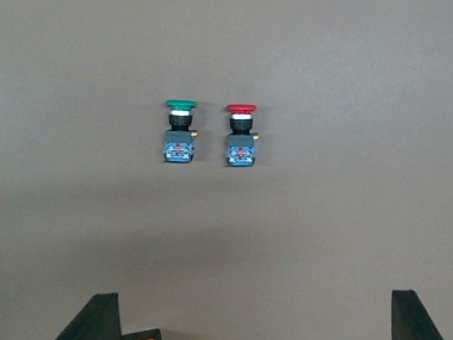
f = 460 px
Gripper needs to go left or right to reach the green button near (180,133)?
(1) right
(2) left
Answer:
(2)
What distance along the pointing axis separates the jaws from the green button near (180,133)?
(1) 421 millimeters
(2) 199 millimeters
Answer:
(1)
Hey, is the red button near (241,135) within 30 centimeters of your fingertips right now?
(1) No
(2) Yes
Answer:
(1)
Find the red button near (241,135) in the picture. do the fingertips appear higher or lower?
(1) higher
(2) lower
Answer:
(2)
